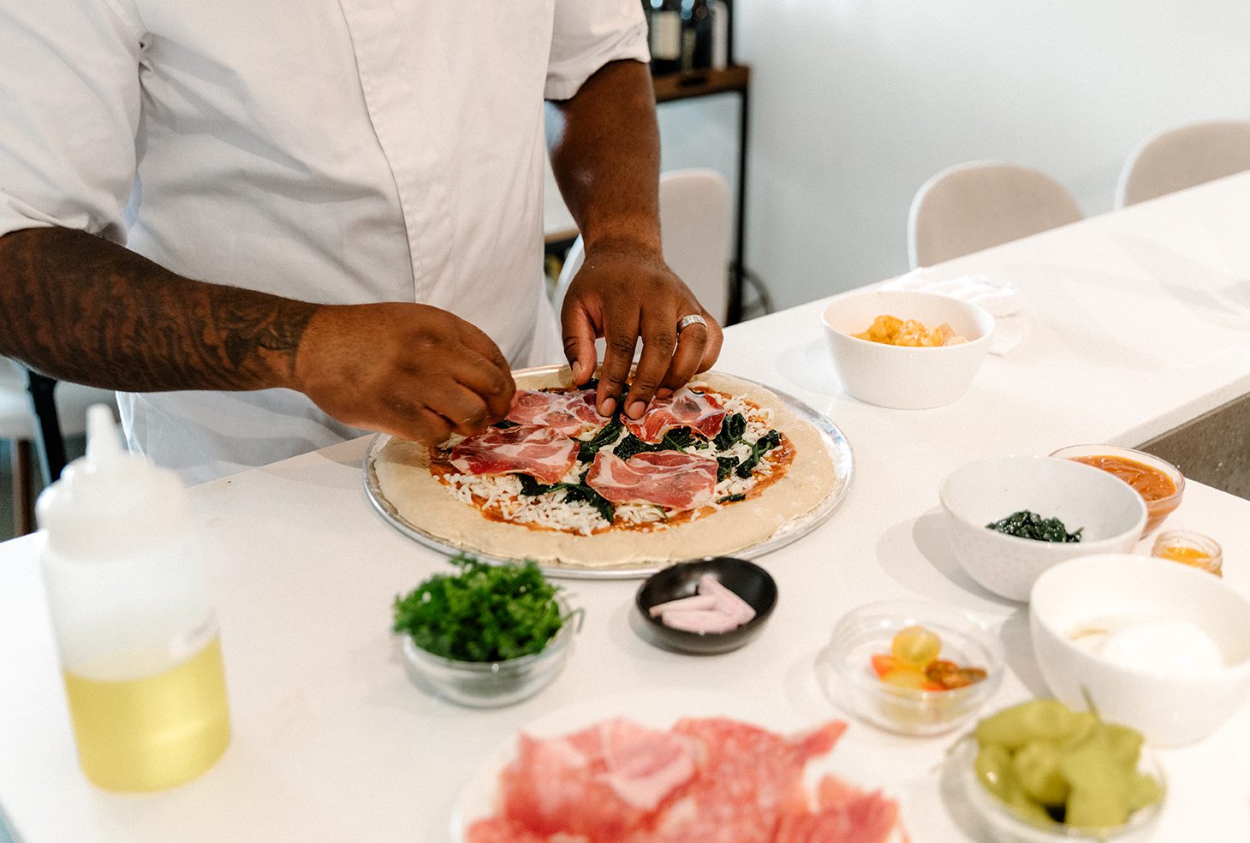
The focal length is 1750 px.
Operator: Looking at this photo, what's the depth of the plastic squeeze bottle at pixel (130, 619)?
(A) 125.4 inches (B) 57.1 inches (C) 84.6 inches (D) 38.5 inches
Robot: D
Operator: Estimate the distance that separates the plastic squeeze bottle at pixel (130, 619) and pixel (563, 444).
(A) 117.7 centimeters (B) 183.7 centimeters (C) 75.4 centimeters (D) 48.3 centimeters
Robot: D
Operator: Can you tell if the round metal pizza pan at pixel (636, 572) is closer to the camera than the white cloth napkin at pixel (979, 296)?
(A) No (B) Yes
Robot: B
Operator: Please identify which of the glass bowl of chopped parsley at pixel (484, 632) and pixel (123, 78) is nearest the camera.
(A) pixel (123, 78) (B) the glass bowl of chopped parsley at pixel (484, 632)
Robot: B
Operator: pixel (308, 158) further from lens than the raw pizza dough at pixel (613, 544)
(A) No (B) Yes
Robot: B
